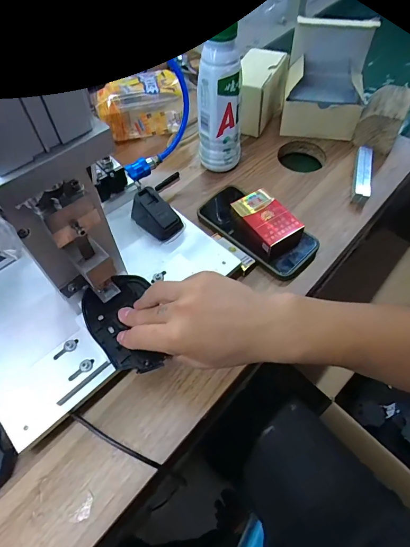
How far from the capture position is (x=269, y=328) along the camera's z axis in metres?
0.275

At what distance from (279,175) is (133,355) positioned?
1.208 ft

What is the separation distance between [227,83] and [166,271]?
25.1cm

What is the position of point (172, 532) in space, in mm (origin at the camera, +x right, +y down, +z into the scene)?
(-79, 639, 840)

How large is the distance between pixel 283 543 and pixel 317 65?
28.17 inches

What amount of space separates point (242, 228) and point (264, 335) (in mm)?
209

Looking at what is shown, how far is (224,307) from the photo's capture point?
0.272 metres

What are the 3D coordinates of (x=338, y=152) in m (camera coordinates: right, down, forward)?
(0.220, -0.200, 0.561)

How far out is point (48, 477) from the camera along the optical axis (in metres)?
0.323

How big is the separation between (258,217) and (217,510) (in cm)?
76.9

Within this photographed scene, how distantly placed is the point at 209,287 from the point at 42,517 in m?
0.256

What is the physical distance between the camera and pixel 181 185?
53.8 centimetres

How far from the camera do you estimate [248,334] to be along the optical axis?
0.271 metres

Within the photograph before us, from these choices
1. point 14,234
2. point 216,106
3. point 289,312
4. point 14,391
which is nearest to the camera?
point 14,234

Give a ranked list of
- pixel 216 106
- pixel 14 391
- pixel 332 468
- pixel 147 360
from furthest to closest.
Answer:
1. pixel 332 468
2. pixel 216 106
3. pixel 14 391
4. pixel 147 360

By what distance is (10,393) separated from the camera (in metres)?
0.339

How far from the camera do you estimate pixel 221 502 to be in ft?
2.777

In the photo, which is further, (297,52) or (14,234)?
(297,52)

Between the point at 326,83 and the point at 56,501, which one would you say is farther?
the point at 326,83

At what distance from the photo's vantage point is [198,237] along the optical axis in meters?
0.437

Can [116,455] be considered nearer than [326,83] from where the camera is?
Yes

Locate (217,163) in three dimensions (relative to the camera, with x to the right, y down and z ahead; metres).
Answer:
(0.020, -0.170, 0.527)

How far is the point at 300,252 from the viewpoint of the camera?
433 millimetres
